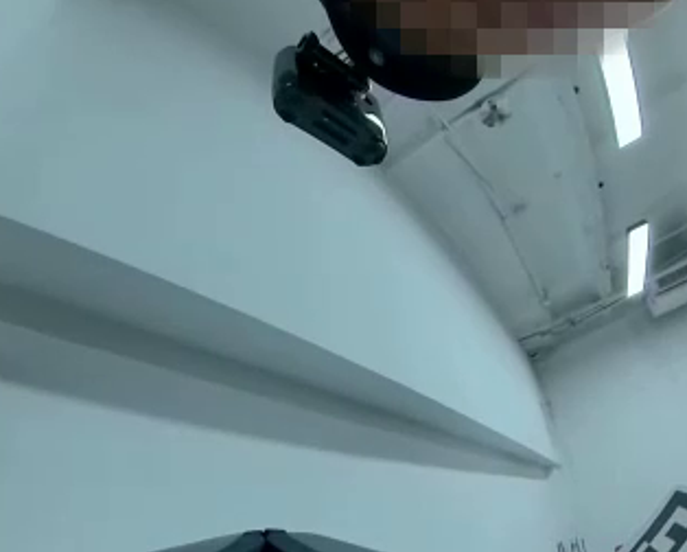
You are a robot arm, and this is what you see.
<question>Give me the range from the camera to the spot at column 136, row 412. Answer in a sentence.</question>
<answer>It's roughly 41.0 centimeters from the lens.</answer>
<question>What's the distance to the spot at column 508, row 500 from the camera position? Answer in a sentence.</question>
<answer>I'd say 163.8 centimeters.</answer>
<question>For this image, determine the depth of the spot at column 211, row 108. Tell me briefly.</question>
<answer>Approximately 84.2 centimeters.</answer>
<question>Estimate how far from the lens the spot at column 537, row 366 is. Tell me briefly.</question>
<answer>419.1 centimeters from the camera.</answer>
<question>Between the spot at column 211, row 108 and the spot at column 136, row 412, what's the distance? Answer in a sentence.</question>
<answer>That's roughly 79.2 centimeters.</answer>
